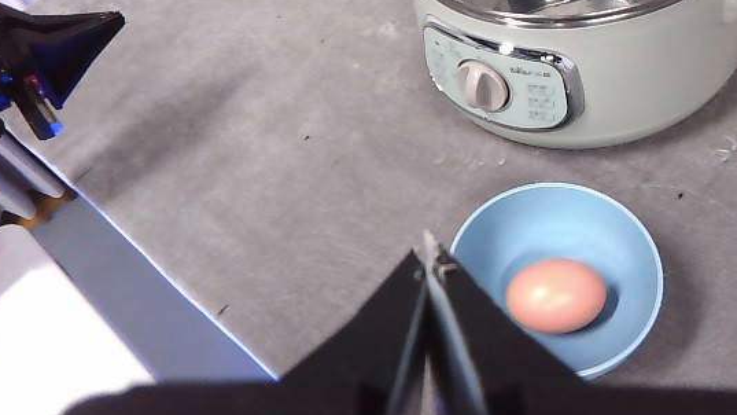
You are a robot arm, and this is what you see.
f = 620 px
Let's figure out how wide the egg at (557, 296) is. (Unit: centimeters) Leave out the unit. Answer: 5.9
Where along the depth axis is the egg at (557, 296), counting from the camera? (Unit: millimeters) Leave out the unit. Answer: 361
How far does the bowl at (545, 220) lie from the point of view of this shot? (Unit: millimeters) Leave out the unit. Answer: 399
